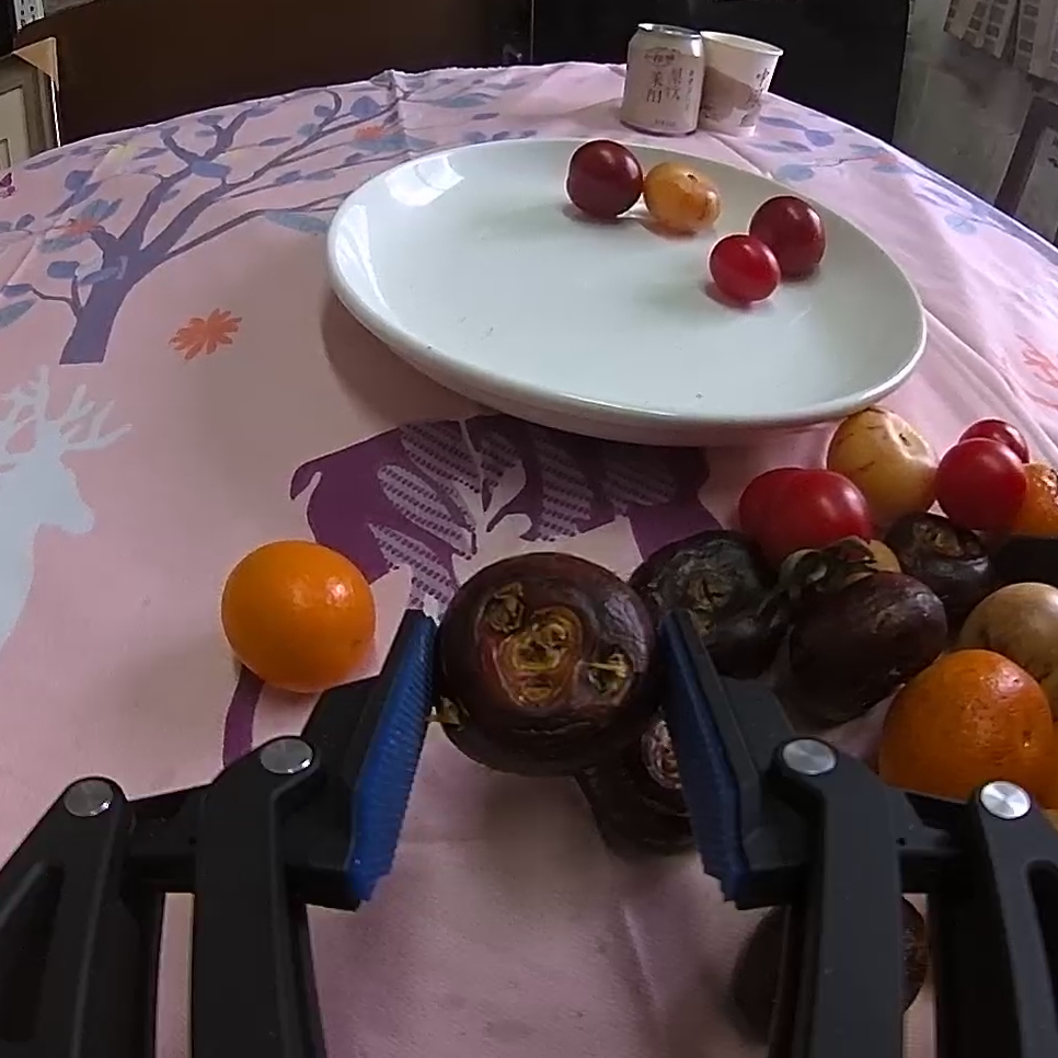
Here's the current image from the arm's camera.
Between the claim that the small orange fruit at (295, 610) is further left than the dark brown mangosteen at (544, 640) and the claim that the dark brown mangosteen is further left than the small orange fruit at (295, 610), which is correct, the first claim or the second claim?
the first claim

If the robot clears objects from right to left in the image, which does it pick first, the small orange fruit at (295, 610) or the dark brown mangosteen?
the dark brown mangosteen

